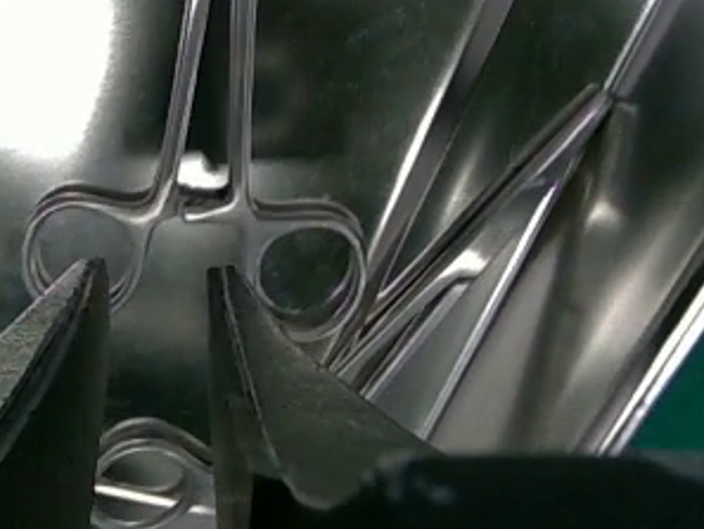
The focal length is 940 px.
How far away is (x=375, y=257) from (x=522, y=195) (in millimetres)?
30

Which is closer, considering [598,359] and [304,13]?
[304,13]

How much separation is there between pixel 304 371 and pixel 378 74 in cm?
8.2

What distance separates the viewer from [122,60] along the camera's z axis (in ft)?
0.521

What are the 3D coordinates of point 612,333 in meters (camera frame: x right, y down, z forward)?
(0.051, 0.013, 0.199)

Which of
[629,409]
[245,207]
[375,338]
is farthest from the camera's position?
[375,338]

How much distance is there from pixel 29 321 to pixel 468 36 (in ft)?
0.310

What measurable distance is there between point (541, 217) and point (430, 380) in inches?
1.71

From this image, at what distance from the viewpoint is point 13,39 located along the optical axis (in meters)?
0.154

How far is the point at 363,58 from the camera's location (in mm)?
165

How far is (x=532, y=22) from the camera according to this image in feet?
0.545

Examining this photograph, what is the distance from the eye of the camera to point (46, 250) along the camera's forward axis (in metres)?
0.177

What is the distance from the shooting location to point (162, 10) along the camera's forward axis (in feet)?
0.509

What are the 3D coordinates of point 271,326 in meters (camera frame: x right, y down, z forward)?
(-0.010, 0.007, 0.114)

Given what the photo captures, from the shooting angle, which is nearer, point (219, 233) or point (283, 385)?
point (283, 385)

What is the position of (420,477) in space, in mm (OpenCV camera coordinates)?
(2, 8, 35)

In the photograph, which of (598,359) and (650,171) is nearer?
(650,171)

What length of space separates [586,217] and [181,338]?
8.3 centimetres

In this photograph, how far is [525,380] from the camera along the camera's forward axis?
20.9 centimetres

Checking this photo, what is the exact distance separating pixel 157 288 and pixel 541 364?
0.082m

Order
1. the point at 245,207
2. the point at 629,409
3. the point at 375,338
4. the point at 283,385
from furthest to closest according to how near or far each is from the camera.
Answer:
the point at 375,338, the point at 245,207, the point at 629,409, the point at 283,385

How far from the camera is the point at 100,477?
0.209 meters

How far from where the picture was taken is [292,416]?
87 mm
